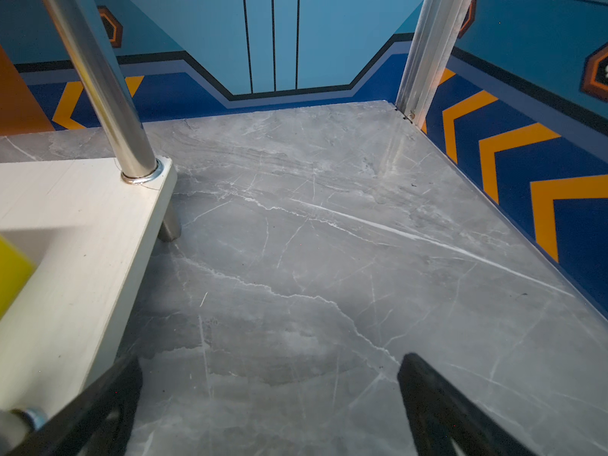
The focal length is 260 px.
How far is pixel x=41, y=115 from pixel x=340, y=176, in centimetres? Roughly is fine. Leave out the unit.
46
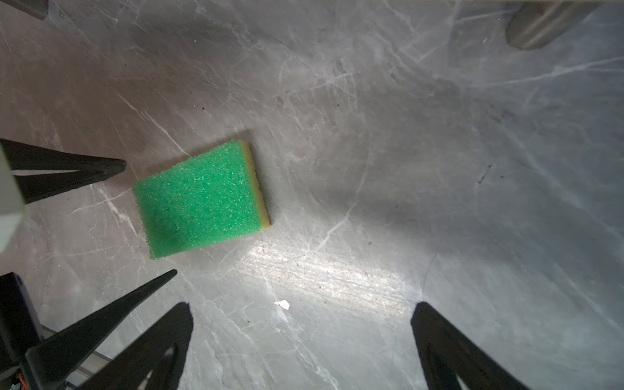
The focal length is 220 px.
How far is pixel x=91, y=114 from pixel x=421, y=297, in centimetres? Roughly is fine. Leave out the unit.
36
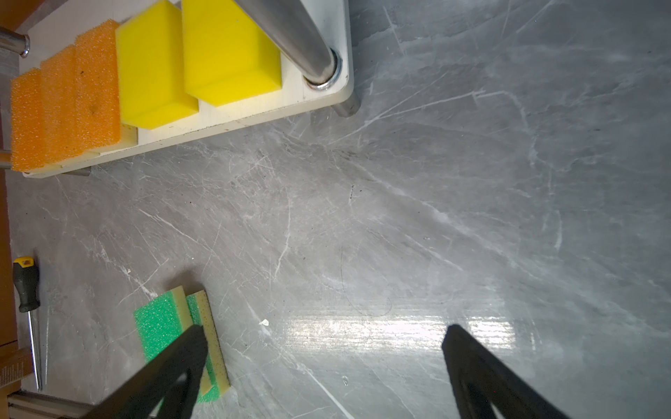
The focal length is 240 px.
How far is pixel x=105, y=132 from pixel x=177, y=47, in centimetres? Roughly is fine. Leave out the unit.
12
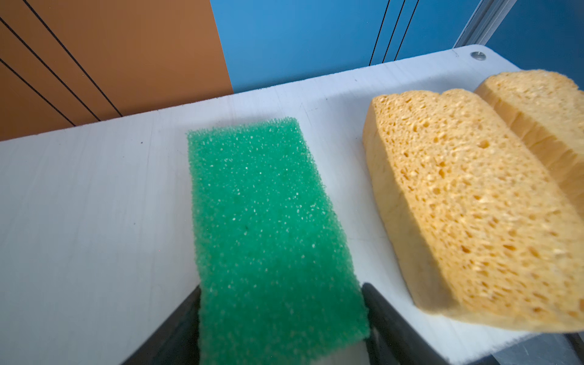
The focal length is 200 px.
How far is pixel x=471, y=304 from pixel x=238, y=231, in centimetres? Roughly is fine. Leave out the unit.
9
